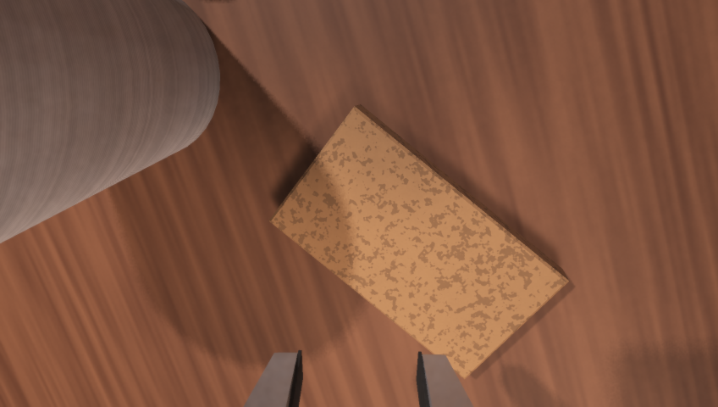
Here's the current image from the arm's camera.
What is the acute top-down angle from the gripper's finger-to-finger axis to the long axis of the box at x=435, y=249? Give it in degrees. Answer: 37
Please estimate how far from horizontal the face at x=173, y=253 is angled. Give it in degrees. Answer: 0
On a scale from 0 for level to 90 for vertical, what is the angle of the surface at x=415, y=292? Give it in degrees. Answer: 0
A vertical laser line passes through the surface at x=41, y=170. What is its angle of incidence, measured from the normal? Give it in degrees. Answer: 83
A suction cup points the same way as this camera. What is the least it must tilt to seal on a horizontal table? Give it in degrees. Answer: 18
